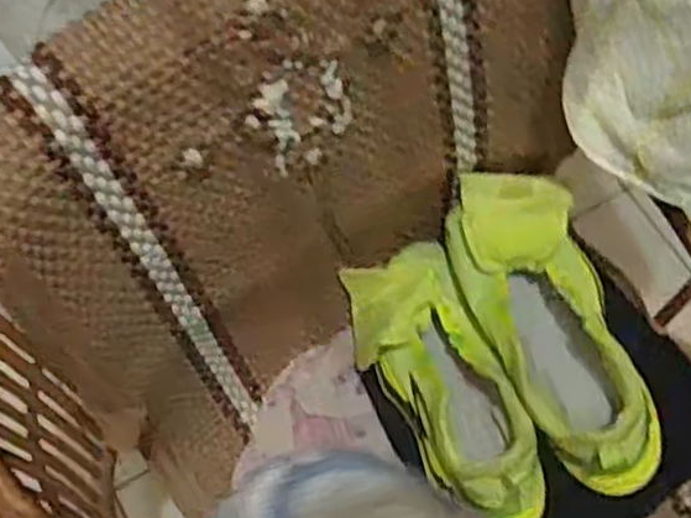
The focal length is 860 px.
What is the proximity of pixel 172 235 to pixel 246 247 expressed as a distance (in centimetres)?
7.8

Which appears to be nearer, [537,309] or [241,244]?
[241,244]

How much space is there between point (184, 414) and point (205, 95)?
1.132 ft

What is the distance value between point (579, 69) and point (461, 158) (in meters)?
0.17

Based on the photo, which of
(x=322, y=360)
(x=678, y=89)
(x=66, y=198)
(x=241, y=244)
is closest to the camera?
(x=66, y=198)

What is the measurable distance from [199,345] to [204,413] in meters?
0.09

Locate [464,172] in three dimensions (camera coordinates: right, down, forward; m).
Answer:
(0.108, -0.079, 0.786)

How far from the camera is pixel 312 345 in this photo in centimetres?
86.4

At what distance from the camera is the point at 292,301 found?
811mm

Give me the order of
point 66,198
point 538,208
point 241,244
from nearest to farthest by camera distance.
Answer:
point 66,198, point 241,244, point 538,208

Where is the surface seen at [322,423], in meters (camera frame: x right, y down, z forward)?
(-0.023, 0.160, 0.841)

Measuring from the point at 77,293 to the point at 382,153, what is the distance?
0.886 ft

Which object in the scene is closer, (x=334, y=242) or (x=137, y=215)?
(x=137, y=215)

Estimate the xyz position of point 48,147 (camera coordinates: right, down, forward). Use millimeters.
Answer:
(-183, -69, 531)

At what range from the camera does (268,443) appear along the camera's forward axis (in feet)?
2.74

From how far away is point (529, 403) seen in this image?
70.2 centimetres

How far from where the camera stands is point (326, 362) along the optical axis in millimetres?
861

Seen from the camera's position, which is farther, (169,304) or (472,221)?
(472,221)

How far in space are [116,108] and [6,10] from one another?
0.43 metres

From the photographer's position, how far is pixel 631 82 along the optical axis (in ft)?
2.16

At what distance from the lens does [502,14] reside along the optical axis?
0.66 metres

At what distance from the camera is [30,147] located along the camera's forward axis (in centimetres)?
52.8

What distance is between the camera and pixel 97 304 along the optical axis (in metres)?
0.62
